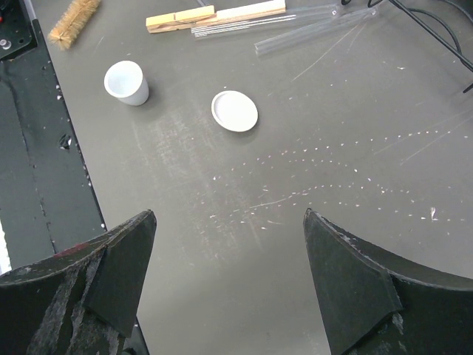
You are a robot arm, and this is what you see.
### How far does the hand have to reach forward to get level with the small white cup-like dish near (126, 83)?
roughly 22.0 centimetres

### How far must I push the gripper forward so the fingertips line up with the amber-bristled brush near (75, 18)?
roughly 33.1 centimetres

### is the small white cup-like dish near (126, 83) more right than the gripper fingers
nope

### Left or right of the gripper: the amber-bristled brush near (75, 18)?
left

